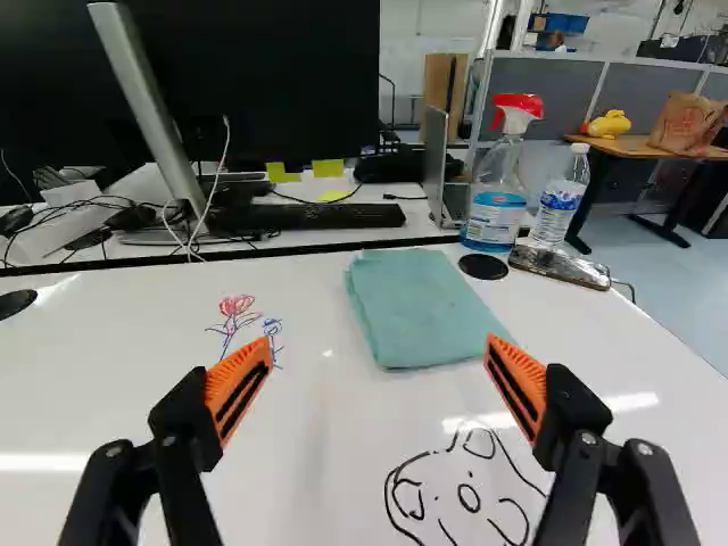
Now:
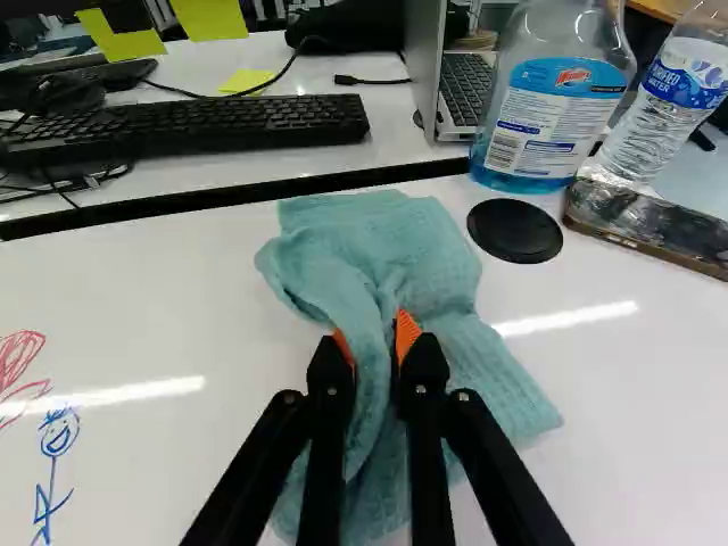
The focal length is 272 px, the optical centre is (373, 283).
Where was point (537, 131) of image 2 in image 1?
[489, 221]
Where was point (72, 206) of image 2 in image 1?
[253, 248]
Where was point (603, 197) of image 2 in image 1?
[531, 253]
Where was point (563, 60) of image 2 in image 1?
[494, 193]
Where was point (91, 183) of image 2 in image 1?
[263, 238]
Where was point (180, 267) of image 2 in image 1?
[315, 275]
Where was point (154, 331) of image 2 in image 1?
[308, 297]
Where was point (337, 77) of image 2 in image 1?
[385, 195]
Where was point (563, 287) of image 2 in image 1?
[506, 289]
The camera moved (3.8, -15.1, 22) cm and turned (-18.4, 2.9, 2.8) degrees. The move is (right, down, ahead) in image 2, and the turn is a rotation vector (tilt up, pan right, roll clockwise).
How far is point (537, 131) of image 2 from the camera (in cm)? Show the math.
Same point in image 1: (489, 221)
Lens distortion: small
With the camera's turn undone = (489, 221) rotated by (18.4, -2.9, -2.8) degrees = (482, 114)
Shift in x = 482 - 537 = -55 px
Pixels from centre = 482 - 373 = 109 px
Depth = (focal length · move right - pixels from centre · move ahead) / shift = (272 · 3.8 - 109 · 22) / (-55) = (1033.6 - 2398) / (-55) = -1364.4 / (-55) = 24.8 cm
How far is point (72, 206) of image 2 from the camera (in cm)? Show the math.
Same point in image 1: (253, 248)
Lens distortion: too large to triangulate
Estimated depth ≈ 28.1 cm
